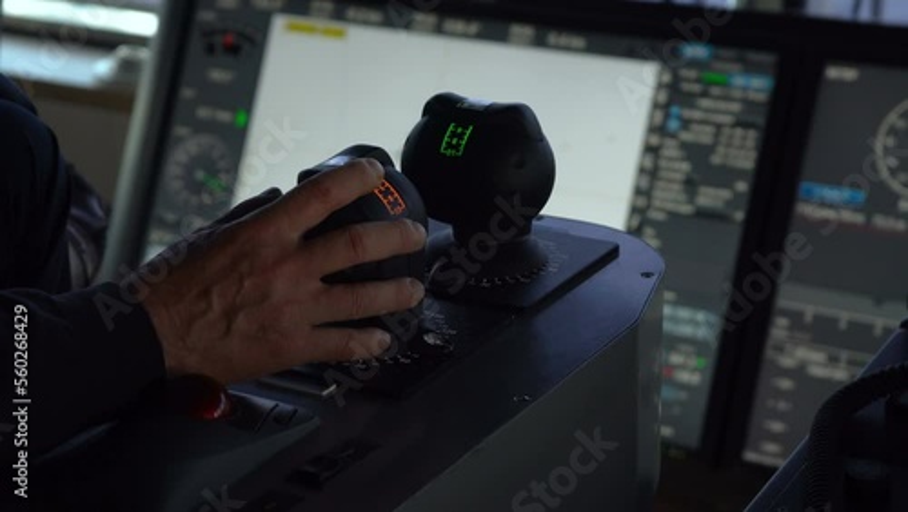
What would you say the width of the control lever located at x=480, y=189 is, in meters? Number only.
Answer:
0.10
